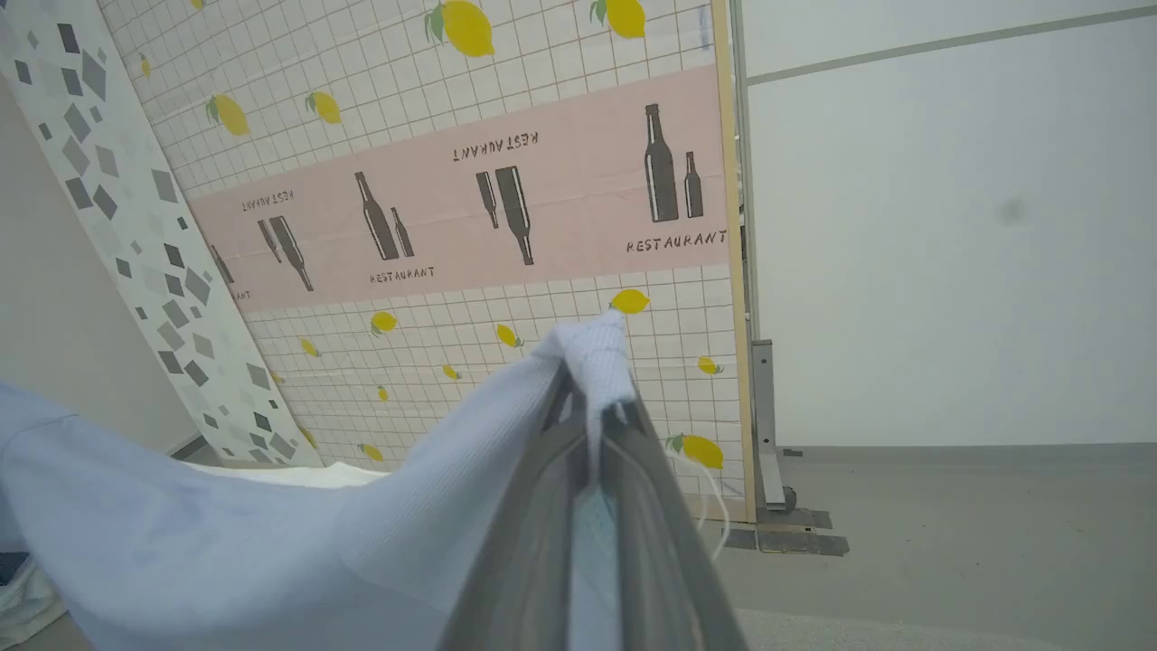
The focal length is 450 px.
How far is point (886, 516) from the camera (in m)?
0.951
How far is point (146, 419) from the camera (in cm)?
173.3
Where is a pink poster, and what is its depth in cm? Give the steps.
Pixel: (568, 188)
Endpoints: (452, 129), (468, 287)
Span in the image = √((468 - 452)² + (287 - 129)²) = 159 px
Actual span ≈ 30.9 cm
Distance = focal length × actual span / span in the image = 450 × 30.9 / 159 = 87.5 cm
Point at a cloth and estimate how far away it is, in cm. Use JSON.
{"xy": [199, 561], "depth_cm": 19.1}
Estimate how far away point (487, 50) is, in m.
0.742
